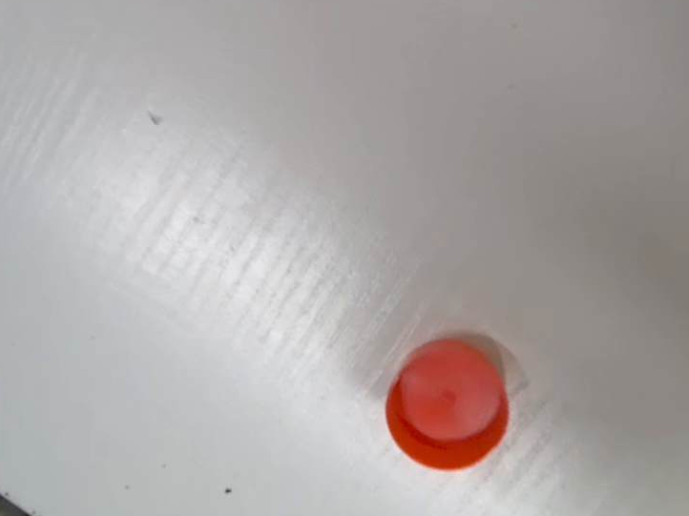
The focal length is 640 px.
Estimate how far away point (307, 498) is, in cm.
15.7
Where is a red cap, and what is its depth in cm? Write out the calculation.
Position in the image: (449, 408)
Opposite edges: (418, 462), (481, 352)
Size in pixels = sqrt((481 - 418)**2 + (462 - 352)**2) = 127 px
True size ~ 2.7 cm
Distance from the camera = focal length * true size / size in pixels = 640 * 2.7 / 127 = 13.6 cm
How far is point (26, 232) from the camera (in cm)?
14.3
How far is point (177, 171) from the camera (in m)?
0.136
